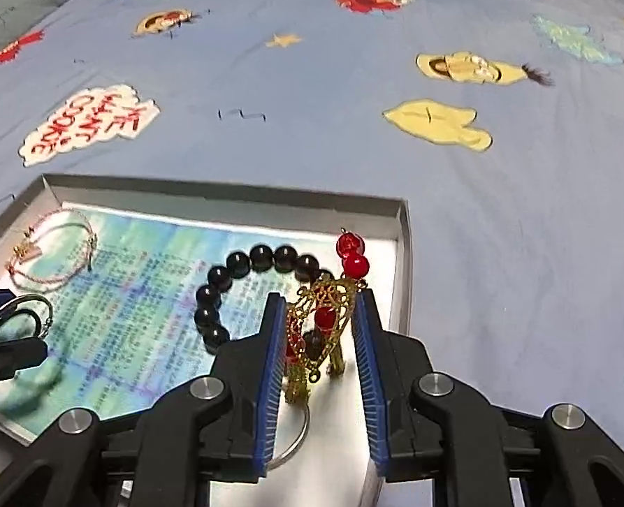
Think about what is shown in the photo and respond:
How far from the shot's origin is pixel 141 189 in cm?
28.9

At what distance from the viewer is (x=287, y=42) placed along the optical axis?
50.5 cm

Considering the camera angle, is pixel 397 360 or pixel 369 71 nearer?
pixel 397 360

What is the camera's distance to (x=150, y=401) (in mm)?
208

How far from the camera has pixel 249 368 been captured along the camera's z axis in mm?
88

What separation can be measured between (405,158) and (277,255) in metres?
0.140

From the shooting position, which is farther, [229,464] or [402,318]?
[402,318]

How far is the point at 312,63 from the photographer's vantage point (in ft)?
1.490

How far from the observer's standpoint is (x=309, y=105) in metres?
0.392

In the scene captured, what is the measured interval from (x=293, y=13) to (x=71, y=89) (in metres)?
0.348

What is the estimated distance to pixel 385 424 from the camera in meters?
0.073

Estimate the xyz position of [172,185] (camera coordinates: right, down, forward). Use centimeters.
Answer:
(-9.6, -4.5, 28.1)

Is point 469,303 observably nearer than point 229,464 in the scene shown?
No

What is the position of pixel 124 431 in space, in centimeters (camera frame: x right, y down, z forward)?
(-3.5, 3.4, 7.0)

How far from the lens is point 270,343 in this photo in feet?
0.318

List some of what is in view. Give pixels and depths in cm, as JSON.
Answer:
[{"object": "blue cartoon-print cover", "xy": [531, 162], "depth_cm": 31.3}]

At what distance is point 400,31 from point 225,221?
1.301ft

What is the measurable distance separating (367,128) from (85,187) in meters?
0.240
